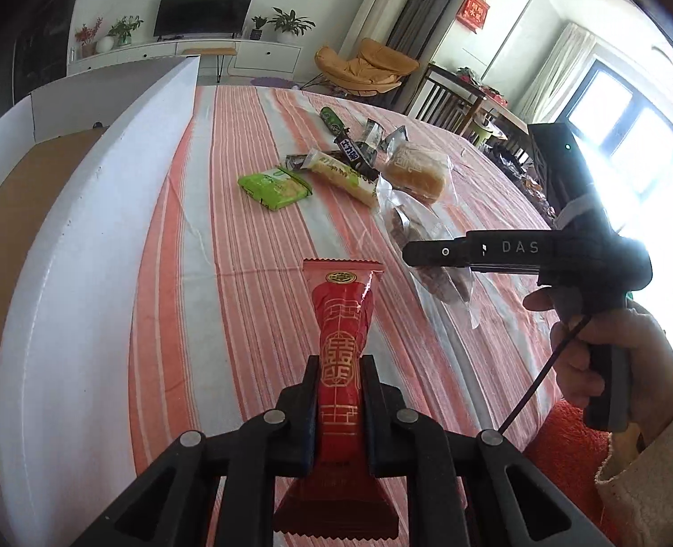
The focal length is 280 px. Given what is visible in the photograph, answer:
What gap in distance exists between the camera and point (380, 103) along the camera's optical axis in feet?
7.539

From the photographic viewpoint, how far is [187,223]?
0.675ft

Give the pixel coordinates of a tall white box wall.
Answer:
[90,254]

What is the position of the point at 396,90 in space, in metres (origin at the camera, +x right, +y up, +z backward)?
(0.563, 1.773, -2.179)

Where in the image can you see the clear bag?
(407, 218)

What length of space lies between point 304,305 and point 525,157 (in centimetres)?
332.5

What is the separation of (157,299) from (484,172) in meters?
0.723

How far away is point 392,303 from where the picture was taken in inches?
8.85

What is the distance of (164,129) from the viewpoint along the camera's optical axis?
0.608 ft

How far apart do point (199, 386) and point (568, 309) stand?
0.771ft

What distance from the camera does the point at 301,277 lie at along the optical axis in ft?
0.691

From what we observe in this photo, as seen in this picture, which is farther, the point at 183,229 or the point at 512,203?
the point at 512,203

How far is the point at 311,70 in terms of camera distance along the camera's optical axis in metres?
2.193

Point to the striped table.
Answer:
[201, 277]

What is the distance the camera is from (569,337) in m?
0.126

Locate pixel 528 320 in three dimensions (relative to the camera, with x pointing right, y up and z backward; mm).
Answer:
(245, -55, -286)

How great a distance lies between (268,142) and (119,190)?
249 millimetres

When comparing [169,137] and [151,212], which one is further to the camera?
[169,137]

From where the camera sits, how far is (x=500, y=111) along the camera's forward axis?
1.615m

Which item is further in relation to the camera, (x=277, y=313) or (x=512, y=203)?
(x=512, y=203)
